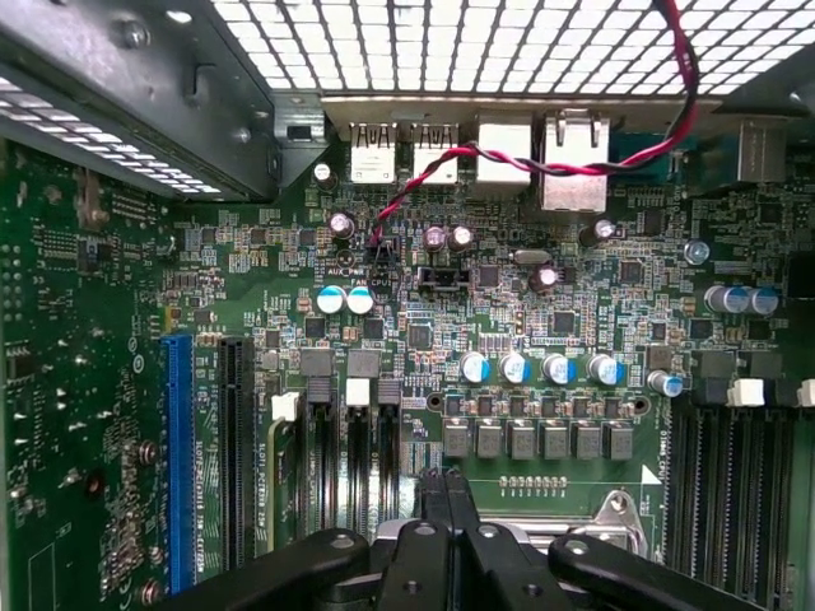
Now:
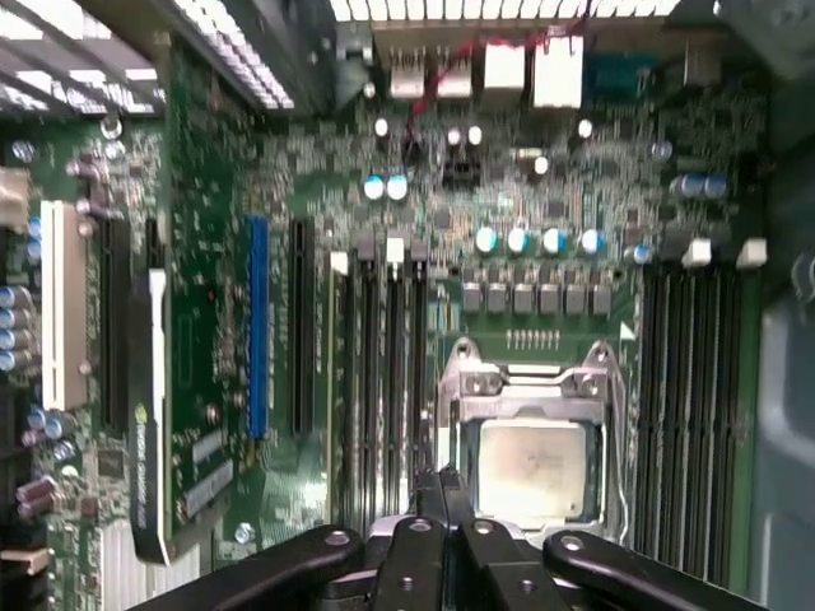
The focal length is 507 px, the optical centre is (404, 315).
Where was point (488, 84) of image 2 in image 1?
[482, 176]
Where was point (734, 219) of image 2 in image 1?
[782, 336]
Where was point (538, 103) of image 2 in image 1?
[548, 206]
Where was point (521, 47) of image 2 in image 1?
[526, 128]
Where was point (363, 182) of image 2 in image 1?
[316, 291]
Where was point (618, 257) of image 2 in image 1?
[640, 384]
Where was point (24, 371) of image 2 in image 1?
out of view
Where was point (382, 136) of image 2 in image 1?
[340, 231]
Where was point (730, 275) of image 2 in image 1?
[782, 415]
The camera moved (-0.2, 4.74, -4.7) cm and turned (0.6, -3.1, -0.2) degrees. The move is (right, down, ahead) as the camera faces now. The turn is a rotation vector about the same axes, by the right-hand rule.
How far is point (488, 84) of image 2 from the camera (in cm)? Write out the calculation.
Match in image 1: (482, 176)
Lens distortion: small
Without the rotation = (482, 176) rotated by (-0.6, 3.1, 0.2) degrees = (511, 181)
Shift in y = 181 - 84 = 97 px
Pixels from centre = 181 - 315 = -134 px
Depth = (focal length · move down - pixels from centre · move ahead) / shift = (507 · 4.74 - (-134) · (-4.7)) / 97 = (2403.18 - 629.8) / 97 = 1773.38 / 97 = 18.3 cm
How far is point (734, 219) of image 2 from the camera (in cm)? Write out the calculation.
Match in image 1: (782, 336)
Lens distortion: small
Without the rotation = (782, 336) rotated by (-0.6, 3.1, 0.2) degrees = (827, 344)
Shift in y = 344 - 219 = 125 px
Pixels from centre = 344 - 315 = 29 px
Depth = (focal length · move down - pixels from centre · move ahead) / shift = (507 · 4.74 - 29 · (-4.7)) / 125 = (2403.18 - (-136.3)) / 125 = 2539.48 / 125 = 20.3 cm
